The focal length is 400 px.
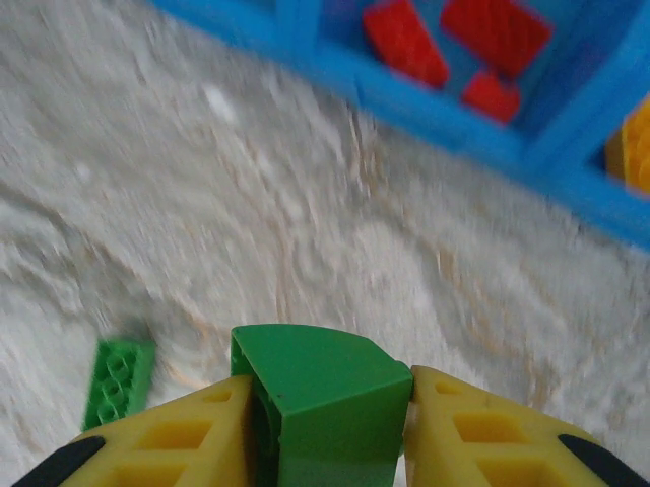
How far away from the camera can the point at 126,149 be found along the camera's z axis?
291 mm

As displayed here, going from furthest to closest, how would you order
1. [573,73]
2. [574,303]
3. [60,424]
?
[60,424] > [574,303] > [573,73]

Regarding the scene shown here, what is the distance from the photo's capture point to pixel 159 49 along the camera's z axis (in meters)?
0.294

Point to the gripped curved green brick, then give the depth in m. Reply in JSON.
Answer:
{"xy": [325, 401], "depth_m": 0.073}

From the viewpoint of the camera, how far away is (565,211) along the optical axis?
10.34 inches

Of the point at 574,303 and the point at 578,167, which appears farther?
the point at 574,303

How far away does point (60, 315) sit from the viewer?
0.287 m

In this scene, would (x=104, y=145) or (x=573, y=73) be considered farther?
(x=104, y=145)

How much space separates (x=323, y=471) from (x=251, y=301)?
0.206 meters

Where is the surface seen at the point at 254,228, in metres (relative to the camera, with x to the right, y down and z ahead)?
(-0.051, -0.011, 0.280)

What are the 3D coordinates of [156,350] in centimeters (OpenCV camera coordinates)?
(-12.0, 7.6, 28.0)

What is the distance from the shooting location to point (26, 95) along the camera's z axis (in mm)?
300

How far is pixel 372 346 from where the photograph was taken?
9.2cm

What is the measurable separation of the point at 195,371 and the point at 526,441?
0.836 feet

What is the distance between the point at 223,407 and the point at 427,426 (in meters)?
0.037

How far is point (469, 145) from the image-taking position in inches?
8.69

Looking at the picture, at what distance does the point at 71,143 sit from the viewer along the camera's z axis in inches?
11.61

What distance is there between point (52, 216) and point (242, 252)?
0.485 ft
